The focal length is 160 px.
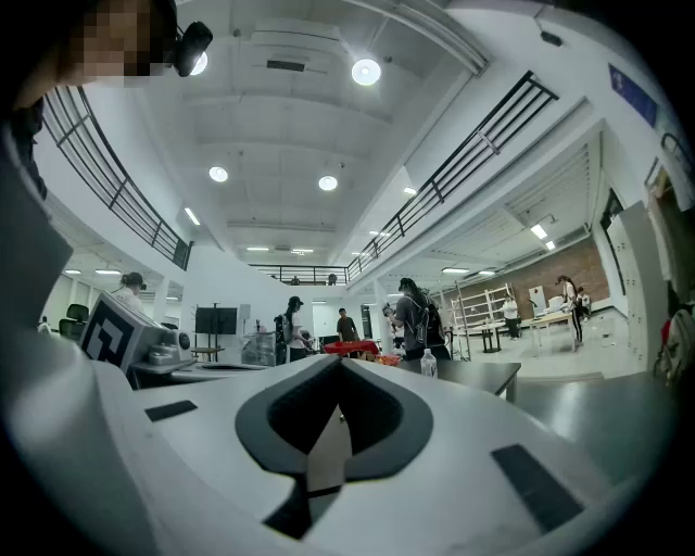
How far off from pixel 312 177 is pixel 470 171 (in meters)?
4.317

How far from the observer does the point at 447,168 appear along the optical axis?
2.456 meters

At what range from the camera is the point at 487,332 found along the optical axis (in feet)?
12.034

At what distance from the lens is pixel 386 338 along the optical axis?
4.096 metres

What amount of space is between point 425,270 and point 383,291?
133.6 cm

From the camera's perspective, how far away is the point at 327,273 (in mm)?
7076

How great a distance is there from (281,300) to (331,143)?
4.550 metres

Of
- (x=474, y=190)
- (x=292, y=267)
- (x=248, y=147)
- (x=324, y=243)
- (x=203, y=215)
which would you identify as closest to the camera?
(x=474, y=190)

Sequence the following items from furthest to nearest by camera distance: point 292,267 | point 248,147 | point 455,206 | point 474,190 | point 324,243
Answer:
point 324,243 > point 292,267 > point 248,147 > point 455,206 > point 474,190

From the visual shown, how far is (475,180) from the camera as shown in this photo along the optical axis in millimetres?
1815

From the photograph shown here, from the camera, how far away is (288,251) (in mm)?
7194

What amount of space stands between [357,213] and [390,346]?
446.0 cm

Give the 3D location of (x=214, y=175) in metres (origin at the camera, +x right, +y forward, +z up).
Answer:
(-3.343, 3.241, 2.606)

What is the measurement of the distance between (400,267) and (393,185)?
8.167 feet

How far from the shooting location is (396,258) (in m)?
3.835

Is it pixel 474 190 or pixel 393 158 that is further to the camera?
pixel 393 158

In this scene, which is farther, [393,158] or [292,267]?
[292,267]

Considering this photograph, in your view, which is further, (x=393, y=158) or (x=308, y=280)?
(x=308, y=280)

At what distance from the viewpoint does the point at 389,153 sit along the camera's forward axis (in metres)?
3.680

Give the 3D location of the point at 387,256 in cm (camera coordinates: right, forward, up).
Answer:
(113.8, 410.7, 46.9)

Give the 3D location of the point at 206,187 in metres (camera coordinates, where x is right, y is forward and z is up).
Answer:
(-4.304, 3.950, 2.788)

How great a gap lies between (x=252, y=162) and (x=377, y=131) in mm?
3578

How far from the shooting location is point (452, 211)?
231.6 cm
